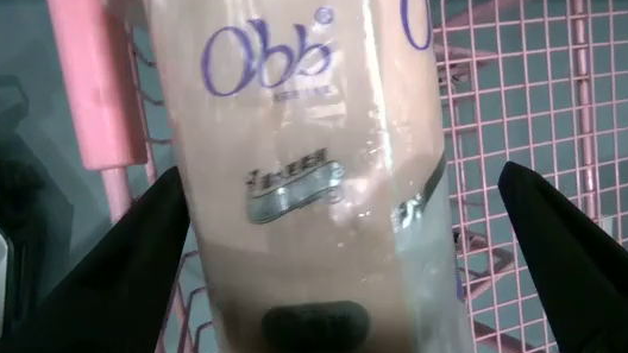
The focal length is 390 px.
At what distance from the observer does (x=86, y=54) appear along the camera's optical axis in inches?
4.16

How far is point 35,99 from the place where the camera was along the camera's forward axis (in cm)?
74.2

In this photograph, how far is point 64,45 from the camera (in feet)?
0.345

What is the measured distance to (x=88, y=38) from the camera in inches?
4.16

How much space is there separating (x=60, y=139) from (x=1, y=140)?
10.0cm

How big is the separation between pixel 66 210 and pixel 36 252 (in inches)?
4.00

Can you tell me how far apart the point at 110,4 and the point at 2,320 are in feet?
2.132

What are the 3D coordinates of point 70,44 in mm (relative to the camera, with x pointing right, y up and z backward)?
(-65, 35, -105)

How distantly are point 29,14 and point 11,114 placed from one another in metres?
0.186

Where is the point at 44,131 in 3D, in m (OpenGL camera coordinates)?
(-0.516, 0.086, -0.751)

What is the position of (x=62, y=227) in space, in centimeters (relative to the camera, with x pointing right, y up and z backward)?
(-50.3, -10.3, -77.6)

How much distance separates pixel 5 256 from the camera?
549 millimetres

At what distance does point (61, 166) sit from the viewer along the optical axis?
764 millimetres

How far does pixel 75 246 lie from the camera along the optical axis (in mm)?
783

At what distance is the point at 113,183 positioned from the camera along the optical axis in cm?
11.4

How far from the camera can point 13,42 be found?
2.375 feet

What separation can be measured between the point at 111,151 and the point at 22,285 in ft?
2.056

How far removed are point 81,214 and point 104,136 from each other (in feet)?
2.596
